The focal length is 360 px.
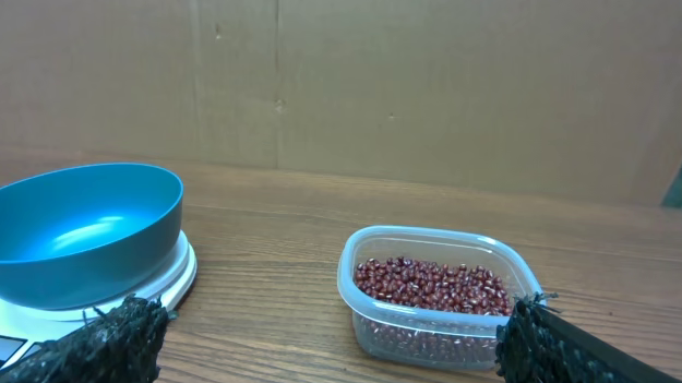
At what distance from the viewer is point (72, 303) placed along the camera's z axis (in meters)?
0.263

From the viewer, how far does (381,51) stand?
1.800ft

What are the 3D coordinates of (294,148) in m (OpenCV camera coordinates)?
(-0.084, -0.076, 0.633)

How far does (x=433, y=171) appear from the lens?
62.3 centimetres

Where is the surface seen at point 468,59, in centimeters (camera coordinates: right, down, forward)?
(19.6, -20.2, 53.9)

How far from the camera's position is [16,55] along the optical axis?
2.016 ft

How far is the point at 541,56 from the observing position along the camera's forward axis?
1.726 ft

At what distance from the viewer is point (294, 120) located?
2.003ft

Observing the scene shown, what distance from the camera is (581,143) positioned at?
57.5 centimetres

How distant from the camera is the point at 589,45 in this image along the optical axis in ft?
1.682

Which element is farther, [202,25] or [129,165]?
[202,25]

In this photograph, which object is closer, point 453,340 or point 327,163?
point 453,340

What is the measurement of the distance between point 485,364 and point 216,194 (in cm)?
42.6

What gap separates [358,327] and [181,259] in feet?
0.603

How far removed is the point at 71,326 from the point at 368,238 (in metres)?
0.257

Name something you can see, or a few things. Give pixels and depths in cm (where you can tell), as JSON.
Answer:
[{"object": "blue bowl", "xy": [85, 230], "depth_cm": 36.3}, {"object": "brown cardboard wall", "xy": [429, 82], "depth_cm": 56.0}, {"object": "clear tub", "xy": [367, 320]}]

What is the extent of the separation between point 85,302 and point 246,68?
429 millimetres

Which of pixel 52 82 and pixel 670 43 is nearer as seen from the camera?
pixel 670 43
